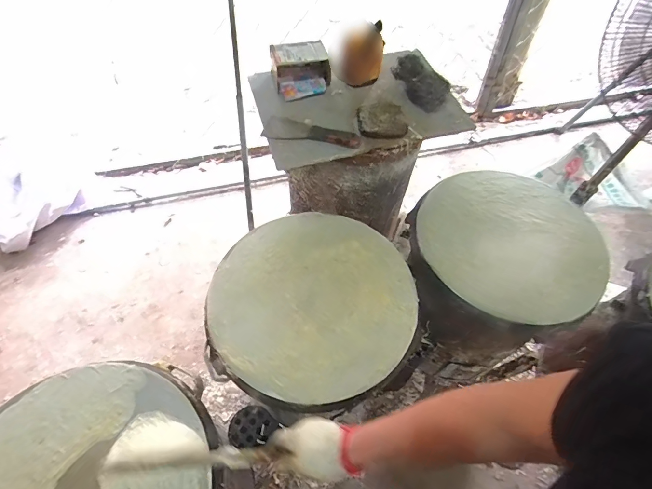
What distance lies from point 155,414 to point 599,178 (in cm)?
143.7

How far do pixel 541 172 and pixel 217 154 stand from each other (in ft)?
5.385

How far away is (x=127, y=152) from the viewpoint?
2201 mm

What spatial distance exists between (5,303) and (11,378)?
12.61 inches

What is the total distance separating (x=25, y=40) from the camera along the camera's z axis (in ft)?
5.821

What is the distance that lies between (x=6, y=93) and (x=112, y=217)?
0.840 meters

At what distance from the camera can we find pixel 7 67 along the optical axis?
179.5 cm

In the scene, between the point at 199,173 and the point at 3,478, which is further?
the point at 199,173

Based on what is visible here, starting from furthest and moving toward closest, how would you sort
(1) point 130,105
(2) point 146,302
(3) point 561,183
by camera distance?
(1) point 130,105, (2) point 146,302, (3) point 561,183

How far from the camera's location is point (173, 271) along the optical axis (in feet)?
5.244

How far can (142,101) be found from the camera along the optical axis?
6.803 ft

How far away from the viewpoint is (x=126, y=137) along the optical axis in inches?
84.78

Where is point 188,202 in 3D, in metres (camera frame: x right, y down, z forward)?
(-0.693, -0.213, 1.847)

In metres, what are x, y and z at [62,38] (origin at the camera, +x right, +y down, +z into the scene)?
(-1.309, -1.023, 1.820)

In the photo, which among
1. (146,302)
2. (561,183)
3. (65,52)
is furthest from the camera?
(65,52)

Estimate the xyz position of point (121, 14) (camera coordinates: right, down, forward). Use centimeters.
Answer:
(-101.6, -114.4, 182.1)

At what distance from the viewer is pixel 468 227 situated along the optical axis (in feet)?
2.669

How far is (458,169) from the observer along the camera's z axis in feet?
7.097

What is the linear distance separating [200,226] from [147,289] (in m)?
0.371

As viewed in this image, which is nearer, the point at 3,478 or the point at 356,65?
the point at 3,478

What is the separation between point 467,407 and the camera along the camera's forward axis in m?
0.422

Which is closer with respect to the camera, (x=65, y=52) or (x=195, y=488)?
(x=195, y=488)

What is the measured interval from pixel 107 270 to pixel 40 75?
1114 millimetres
